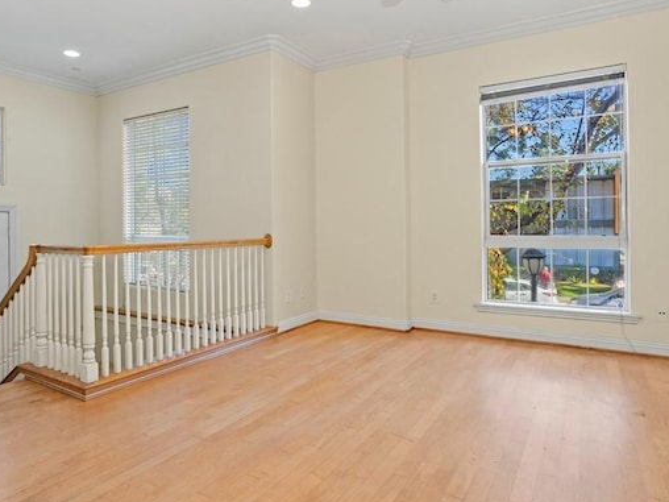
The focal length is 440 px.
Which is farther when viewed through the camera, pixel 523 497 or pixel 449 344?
pixel 449 344

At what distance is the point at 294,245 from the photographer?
4848 millimetres

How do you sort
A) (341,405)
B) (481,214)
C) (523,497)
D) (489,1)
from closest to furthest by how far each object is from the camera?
(523,497)
(341,405)
(489,1)
(481,214)

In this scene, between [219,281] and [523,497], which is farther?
[219,281]

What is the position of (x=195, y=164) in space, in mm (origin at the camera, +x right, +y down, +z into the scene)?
(-1595, -998, 4894)

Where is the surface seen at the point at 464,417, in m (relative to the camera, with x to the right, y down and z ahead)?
(0.74, 0.96, 2.67)

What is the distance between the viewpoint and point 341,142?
497 cm

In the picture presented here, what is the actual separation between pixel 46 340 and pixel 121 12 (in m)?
2.85

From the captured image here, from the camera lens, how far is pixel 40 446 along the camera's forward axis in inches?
86.3

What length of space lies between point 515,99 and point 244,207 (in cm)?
292

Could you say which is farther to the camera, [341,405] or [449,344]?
[449,344]

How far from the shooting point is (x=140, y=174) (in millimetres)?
5439

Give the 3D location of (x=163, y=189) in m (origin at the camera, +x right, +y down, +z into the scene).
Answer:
(-2.10, -0.76, 5.23)

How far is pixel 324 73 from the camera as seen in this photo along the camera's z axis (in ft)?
16.5

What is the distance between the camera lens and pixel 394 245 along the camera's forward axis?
15.6 ft

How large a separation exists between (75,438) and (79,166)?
441cm

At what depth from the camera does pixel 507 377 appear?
3364 millimetres

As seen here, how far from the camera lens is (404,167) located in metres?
4.69

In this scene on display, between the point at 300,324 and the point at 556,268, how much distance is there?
2619mm

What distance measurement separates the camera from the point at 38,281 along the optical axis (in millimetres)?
3126

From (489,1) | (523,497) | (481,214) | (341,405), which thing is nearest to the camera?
(523,497)

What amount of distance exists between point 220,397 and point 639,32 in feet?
14.7

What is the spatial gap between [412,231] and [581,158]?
1669 millimetres
